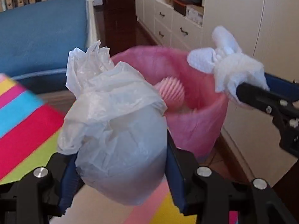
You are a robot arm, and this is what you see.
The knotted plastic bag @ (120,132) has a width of 0.05m.
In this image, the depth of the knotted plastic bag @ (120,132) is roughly 0.09m.
